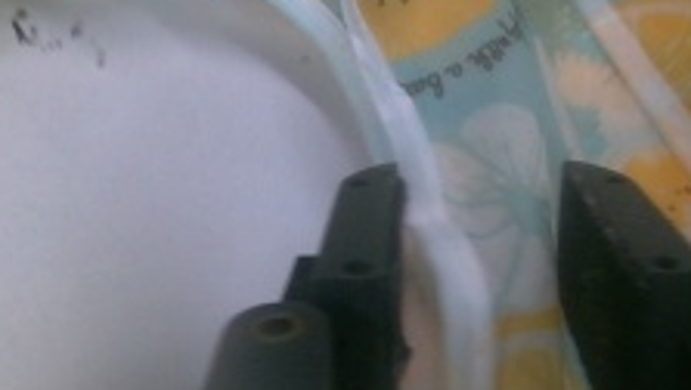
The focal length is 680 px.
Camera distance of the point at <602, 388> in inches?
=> Close to 3.2in.
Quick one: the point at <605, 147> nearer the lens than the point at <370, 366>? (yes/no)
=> no
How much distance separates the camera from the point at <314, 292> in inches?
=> Its depth is about 3.0in.
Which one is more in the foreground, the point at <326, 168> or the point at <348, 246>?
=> The point at <348, 246> is nearer the lens.
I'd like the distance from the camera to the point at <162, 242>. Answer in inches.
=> Somewhere near 5.6in.
